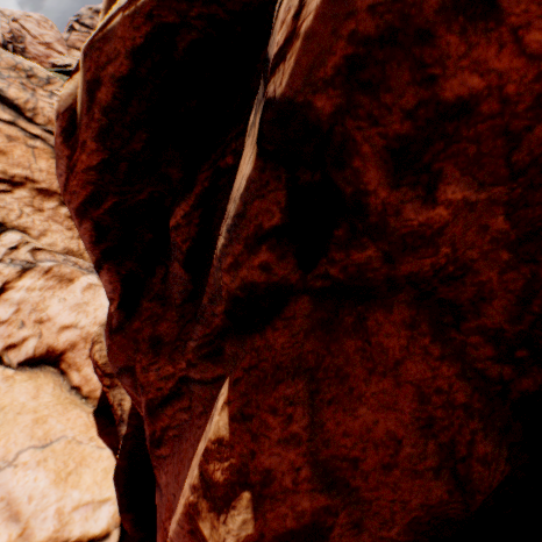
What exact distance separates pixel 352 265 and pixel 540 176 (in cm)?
152

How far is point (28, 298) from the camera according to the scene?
598 inches

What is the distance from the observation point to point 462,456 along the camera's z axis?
3.13 m

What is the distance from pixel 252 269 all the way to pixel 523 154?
215 cm

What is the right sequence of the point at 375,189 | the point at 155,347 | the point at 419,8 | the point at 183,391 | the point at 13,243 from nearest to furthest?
the point at 419,8 < the point at 375,189 < the point at 183,391 < the point at 155,347 < the point at 13,243

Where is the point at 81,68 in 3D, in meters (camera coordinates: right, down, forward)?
(-2.33, -2.53, 4.74)

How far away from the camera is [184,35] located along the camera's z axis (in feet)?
13.3

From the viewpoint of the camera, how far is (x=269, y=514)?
10.1 ft

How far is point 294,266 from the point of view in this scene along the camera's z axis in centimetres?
305

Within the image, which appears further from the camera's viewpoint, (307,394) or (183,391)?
(183,391)

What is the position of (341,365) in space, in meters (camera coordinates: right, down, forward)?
(0.61, 0.80, 3.12)

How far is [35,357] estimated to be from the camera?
1415 cm

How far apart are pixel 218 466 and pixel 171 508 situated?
2.34 metres

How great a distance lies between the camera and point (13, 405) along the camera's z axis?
12.1 metres

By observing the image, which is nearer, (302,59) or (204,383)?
(302,59)

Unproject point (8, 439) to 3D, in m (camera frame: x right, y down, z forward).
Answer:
(-7.27, 4.69, 11.14)

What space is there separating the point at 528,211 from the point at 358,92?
173 cm

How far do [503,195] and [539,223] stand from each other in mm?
543

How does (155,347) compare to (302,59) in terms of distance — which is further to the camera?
(155,347)

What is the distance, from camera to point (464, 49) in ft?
7.02

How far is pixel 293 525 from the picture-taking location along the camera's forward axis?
3074 mm

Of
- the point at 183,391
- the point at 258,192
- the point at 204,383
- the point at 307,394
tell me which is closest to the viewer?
the point at 258,192

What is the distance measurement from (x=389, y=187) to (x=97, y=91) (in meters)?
4.08
